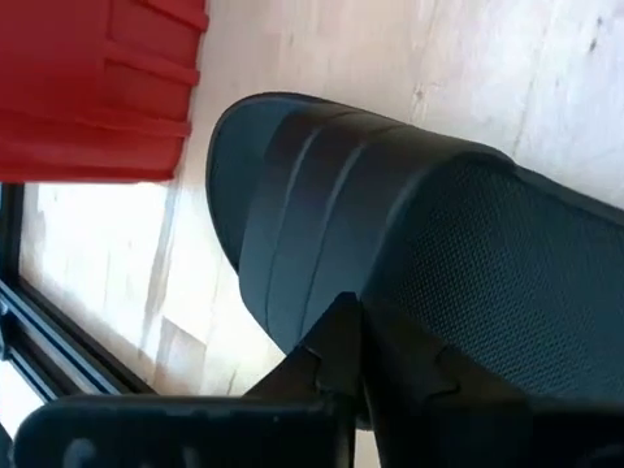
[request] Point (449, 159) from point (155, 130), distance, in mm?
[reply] about 182 millimeters
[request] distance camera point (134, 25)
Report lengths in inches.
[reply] about 8.2 inches
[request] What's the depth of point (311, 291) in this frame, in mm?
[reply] about 125 millimeters
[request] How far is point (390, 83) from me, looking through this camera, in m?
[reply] about 0.173 meters
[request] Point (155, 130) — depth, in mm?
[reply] about 235 millimeters
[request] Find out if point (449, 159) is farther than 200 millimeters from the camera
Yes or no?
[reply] no
